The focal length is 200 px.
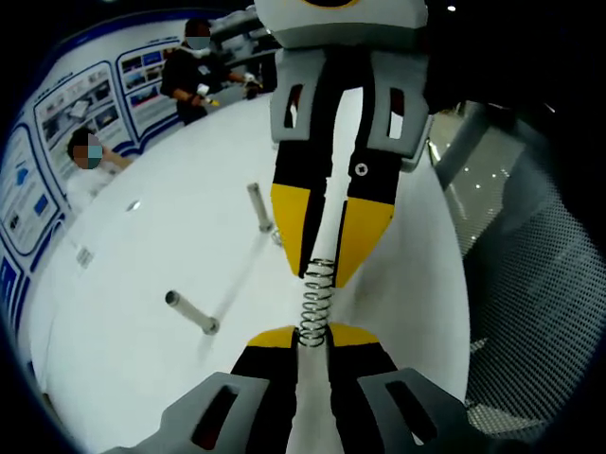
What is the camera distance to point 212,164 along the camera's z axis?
15.17 inches

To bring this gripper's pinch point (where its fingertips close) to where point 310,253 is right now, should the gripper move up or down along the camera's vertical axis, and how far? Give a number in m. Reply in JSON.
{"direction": "up", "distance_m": 0.047}

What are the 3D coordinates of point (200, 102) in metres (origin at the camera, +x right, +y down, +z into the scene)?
(-0.732, -0.890, 1.026)

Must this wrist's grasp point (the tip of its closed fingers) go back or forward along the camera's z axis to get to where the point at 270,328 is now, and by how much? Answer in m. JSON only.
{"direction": "forward", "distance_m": 0.030}

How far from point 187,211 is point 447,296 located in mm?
348

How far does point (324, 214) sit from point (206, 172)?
0.900 feet

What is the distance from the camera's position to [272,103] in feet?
0.293

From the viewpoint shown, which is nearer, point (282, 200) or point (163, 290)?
point (282, 200)

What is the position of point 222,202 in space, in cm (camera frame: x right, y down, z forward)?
(-12.4, -4.2, 27.3)

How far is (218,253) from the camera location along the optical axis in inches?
8.11

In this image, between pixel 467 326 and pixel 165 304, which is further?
pixel 165 304

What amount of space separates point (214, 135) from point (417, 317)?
27.98 inches

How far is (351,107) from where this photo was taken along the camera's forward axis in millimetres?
617

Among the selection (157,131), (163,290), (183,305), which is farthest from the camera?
(157,131)

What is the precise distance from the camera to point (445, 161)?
10.35 inches

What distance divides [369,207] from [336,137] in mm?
373

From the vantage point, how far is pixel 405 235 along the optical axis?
0.195 metres

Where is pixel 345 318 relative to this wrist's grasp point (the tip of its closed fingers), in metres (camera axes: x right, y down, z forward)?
(0.027, 0.009, 0.030)

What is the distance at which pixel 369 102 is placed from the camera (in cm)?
7.5

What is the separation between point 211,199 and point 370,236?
10.75 inches

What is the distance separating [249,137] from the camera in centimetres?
47.3

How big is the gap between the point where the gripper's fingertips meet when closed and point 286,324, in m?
0.040

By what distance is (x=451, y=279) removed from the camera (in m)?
0.151

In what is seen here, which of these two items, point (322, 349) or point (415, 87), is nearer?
point (415, 87)

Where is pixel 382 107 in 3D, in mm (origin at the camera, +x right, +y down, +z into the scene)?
(33, -55, 72)

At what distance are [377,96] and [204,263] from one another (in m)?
0.215

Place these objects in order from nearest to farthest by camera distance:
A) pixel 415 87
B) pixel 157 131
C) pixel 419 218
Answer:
1. pixel 415 87
2. pixel 419 218
3. pixel 157 131
